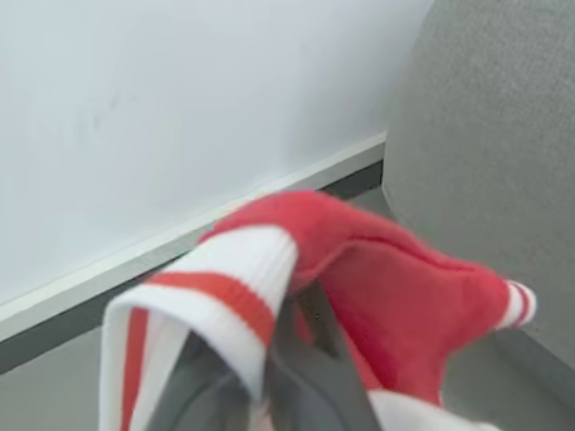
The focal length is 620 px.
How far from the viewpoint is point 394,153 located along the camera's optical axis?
0.48 meters

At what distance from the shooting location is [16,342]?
0.48m

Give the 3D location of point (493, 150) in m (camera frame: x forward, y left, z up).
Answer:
(0.392, -0.130, 0.041)

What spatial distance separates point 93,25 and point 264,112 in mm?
176

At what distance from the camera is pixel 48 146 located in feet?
1.38

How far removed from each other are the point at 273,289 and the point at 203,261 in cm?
1.3

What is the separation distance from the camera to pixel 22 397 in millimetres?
481

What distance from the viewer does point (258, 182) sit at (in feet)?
1.87

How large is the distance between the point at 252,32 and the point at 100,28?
0.12m

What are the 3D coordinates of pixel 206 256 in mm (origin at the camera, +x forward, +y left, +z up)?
(99, 13, -7)

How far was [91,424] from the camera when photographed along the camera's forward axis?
470 mm

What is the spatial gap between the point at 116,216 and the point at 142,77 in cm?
11.8

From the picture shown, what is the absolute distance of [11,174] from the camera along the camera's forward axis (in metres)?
0.41

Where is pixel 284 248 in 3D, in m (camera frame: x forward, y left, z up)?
(0.099, 0.000, -0.005)

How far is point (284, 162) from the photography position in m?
0.58

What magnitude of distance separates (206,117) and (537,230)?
0.26 meters

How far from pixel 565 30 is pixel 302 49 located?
8.87 inches

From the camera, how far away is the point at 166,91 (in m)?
0.46
